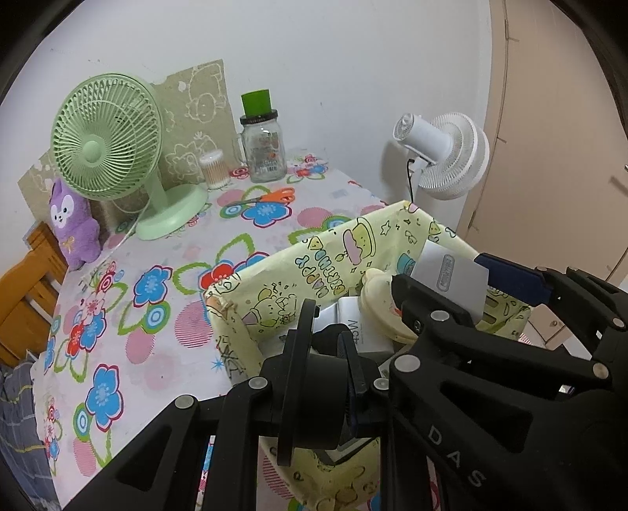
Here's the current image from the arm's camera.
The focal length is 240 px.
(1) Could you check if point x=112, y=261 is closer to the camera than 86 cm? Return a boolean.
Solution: True
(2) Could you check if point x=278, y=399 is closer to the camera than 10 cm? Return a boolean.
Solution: True
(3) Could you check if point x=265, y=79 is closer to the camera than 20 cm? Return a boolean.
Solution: False
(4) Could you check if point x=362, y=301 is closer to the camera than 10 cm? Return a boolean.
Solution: False
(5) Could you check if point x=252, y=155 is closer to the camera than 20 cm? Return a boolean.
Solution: False
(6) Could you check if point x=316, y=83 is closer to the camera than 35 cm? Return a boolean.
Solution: False
